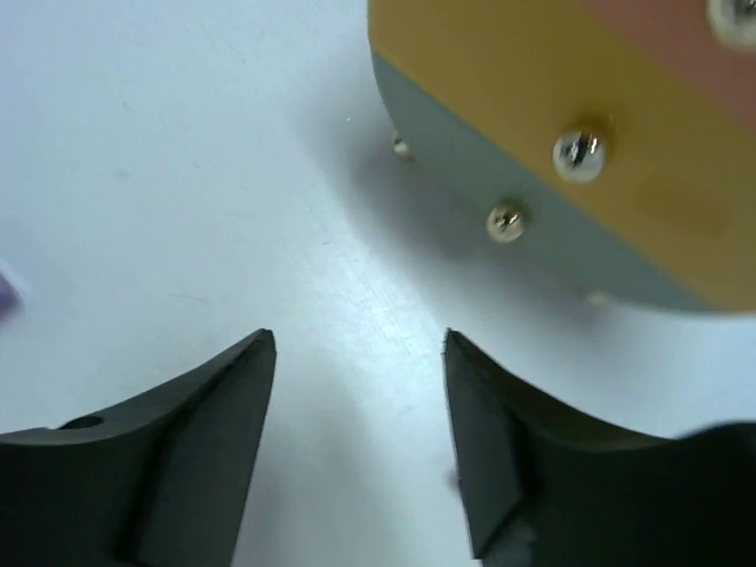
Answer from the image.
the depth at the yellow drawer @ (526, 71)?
Around 6.6 inches.
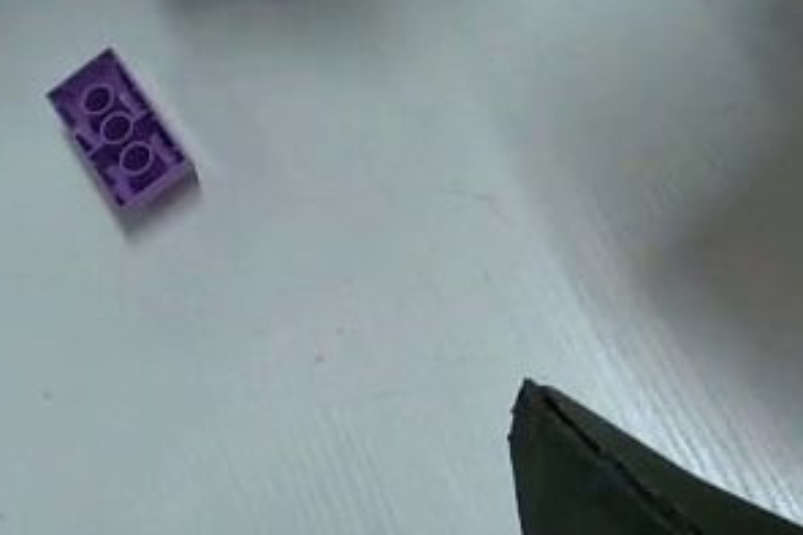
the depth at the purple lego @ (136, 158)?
Around 15.4 inches.
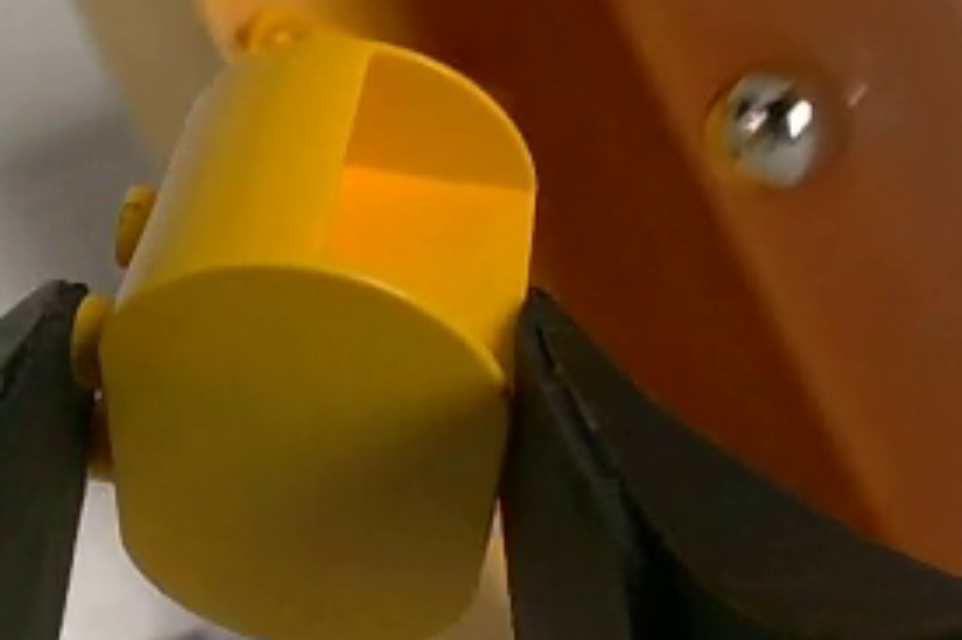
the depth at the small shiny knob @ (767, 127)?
Around 9.0 inches.
